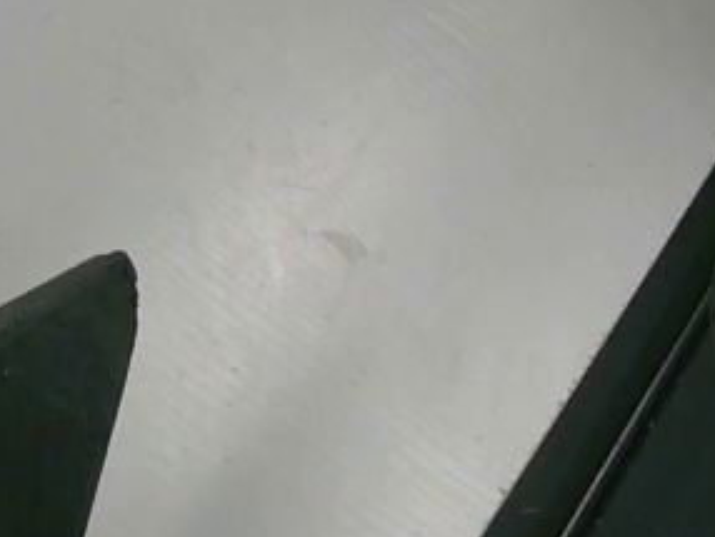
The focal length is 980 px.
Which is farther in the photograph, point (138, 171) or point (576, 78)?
point (576, 78)

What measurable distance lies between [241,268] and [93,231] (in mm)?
58

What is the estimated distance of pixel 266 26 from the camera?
41.4cm

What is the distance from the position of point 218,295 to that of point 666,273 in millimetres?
206

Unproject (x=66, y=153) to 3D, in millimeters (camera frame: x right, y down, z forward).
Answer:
(-112, -45, 384)

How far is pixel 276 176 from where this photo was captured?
1.331 feet

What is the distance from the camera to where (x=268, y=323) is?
15.59 inches

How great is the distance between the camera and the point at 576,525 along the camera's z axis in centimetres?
42.0

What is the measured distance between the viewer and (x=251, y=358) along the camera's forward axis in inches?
15.44

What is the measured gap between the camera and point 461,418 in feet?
1.35

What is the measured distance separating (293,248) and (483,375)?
96 mm

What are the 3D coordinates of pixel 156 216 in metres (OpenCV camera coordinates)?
(-0.078, -0.021, 0.390)

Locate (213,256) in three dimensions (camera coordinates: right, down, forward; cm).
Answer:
(-5.6, -0.6, 39.4)

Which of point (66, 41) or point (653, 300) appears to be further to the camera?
point (653, 300)

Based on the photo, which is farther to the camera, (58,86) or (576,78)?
(576,78)

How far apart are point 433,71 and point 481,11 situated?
0.04m

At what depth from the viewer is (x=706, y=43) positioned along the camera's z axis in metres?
0.48

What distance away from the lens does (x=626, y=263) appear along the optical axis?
1.458 feet

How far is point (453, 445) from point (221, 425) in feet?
0.31

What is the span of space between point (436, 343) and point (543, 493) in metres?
0.08

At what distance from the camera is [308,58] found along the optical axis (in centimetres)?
41.7
